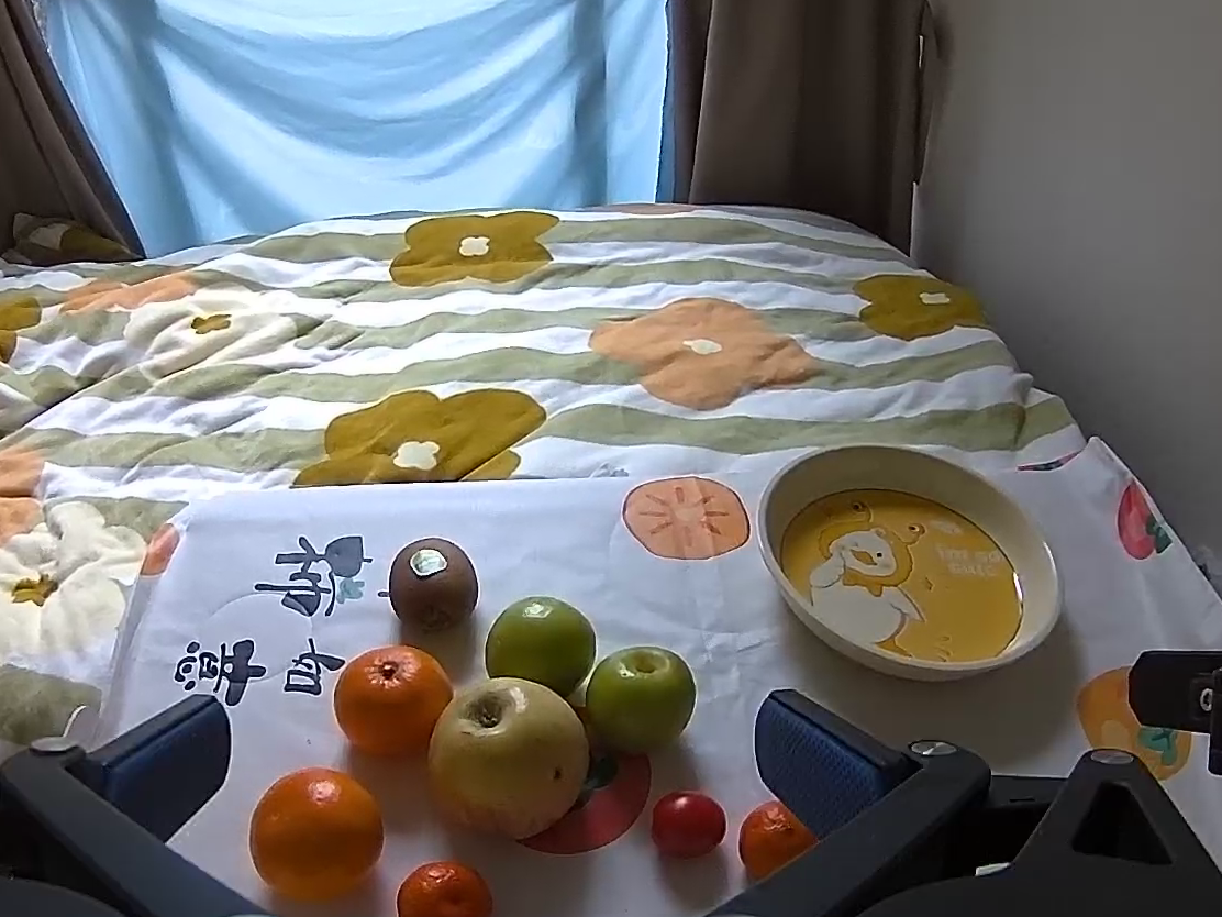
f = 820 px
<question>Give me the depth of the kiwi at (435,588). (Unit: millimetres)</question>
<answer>438 mm</answer>
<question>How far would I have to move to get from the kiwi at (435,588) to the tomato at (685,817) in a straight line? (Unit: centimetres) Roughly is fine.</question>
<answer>18 cm</answer>
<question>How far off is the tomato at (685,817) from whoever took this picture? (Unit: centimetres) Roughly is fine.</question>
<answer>33 cm</answer>
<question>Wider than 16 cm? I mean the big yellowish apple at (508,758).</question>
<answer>no</answer>
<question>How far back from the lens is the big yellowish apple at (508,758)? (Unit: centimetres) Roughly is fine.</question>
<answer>33 cm</answer>
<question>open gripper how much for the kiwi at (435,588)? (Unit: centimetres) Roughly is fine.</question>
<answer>5 cm</answer>
